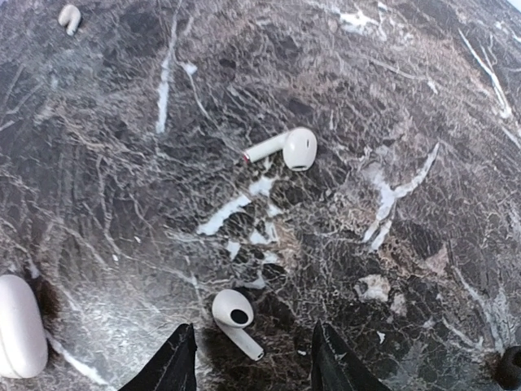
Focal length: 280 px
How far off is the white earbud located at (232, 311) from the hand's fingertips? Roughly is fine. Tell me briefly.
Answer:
About 13 mm from the white earbud located at (232, 311).
